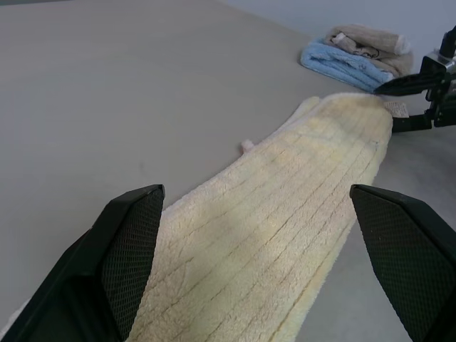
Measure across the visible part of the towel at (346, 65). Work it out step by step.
Real span ≈ 4.5 cm
Opposite edges: (341, 79), (352, 55)
Span in pixels = sqrt((352 - 341)^2 + (79 - 55)^2) = 26 px
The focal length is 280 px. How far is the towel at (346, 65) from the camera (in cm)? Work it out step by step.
Depth = focal length * real span / span in pixels = 280 * 4.5 / 26 = 48.5 cm
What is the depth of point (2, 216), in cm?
18.0
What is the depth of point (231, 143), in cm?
28.8
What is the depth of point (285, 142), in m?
0.292
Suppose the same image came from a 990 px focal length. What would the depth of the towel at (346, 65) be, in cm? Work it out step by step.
Depth = focal length * real span / span in pixels = 990 * 4.5 / 26 = 171.3 cm
